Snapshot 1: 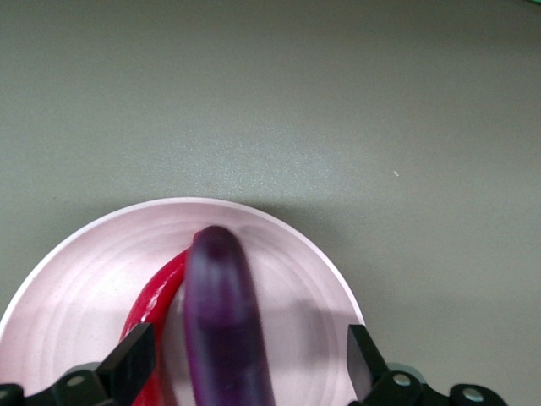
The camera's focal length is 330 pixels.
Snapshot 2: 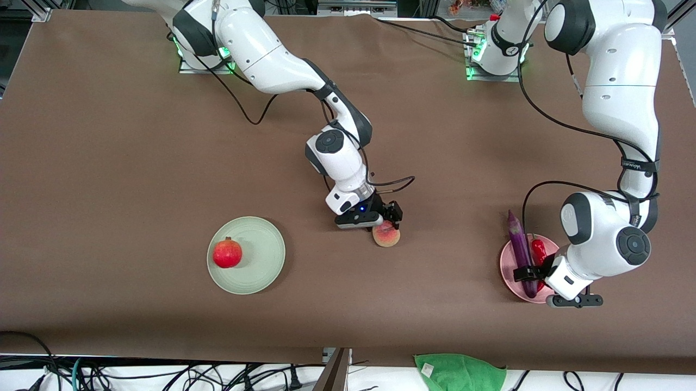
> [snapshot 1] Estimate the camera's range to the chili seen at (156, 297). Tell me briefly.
About 0.177 metres from the camera.
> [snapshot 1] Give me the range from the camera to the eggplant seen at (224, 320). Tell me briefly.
It's 0.158 metres away.
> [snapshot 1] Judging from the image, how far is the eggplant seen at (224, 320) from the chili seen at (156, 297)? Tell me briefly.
0.044 metres
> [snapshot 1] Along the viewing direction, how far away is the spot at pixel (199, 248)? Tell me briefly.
Looks like 0.168 metres.
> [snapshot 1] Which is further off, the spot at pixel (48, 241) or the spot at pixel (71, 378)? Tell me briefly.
The spot at pixel (48, 241) is farther.
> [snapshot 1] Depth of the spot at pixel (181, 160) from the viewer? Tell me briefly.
The depth is 0.194 metres.
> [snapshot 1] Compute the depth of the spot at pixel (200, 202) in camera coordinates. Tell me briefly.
About 0.168 metres from the camera.
